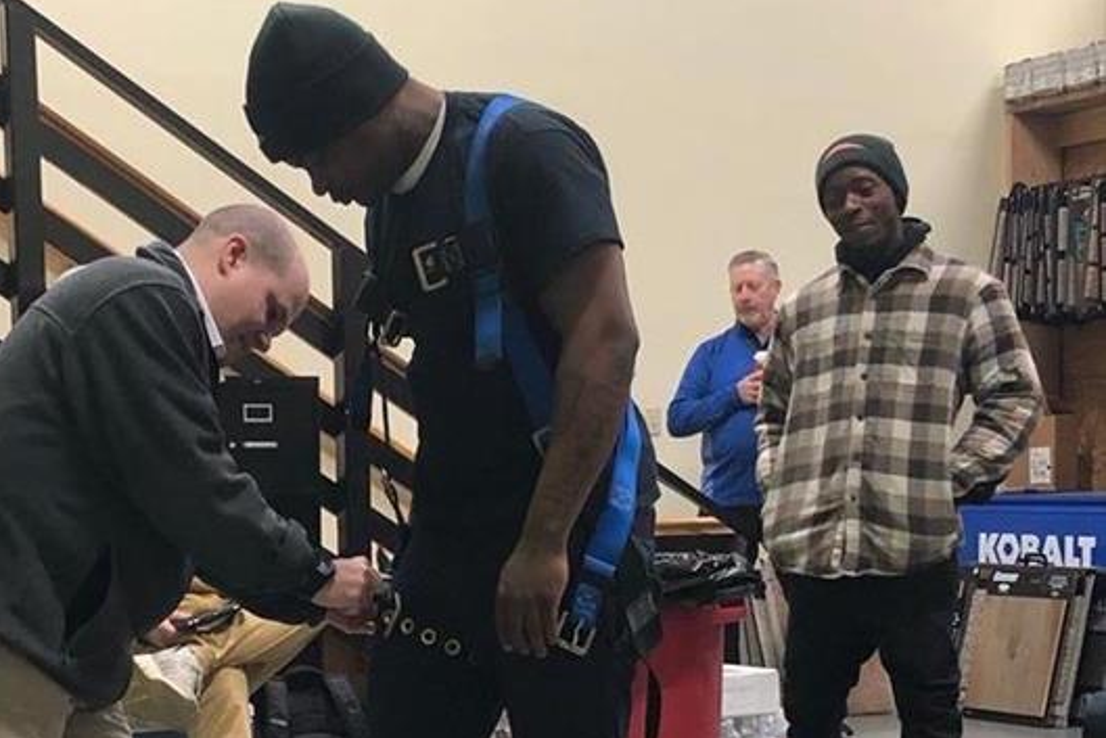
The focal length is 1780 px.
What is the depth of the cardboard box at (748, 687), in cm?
473.8
